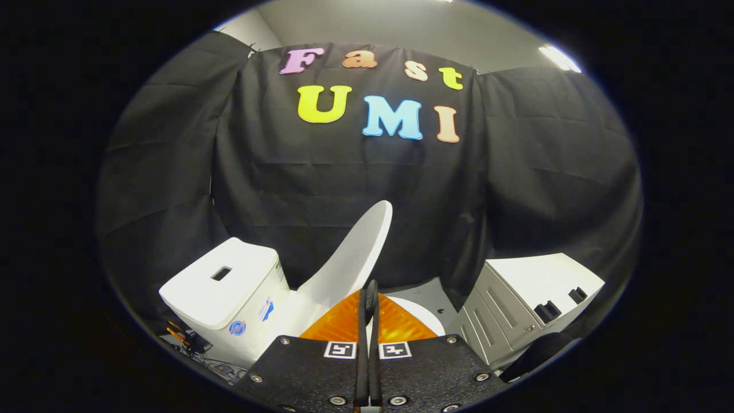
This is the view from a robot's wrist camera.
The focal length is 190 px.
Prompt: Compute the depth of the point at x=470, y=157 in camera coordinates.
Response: About 107.1 centimeters

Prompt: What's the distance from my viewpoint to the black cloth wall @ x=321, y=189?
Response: About 97.3 centimeters

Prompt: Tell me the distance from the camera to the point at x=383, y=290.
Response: About 113.1 centimeters

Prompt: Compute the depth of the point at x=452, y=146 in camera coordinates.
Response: About 105.5 centimeters

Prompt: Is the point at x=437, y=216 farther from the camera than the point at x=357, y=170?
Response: Yes

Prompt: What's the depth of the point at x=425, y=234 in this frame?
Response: About 115.7 centimeters

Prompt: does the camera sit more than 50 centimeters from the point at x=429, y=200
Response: Yes

